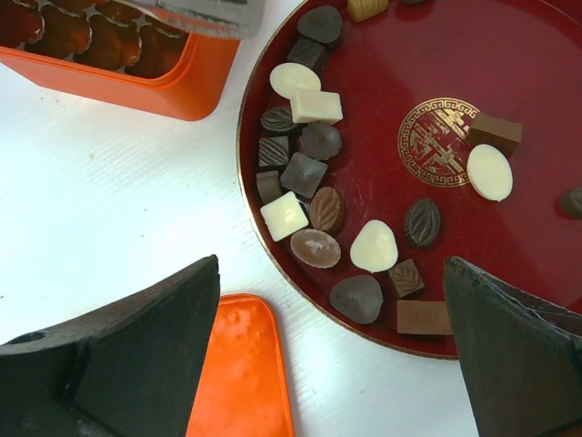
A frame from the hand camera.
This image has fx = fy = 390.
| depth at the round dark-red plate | 11.6 in |
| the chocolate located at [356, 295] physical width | 1.2 in |
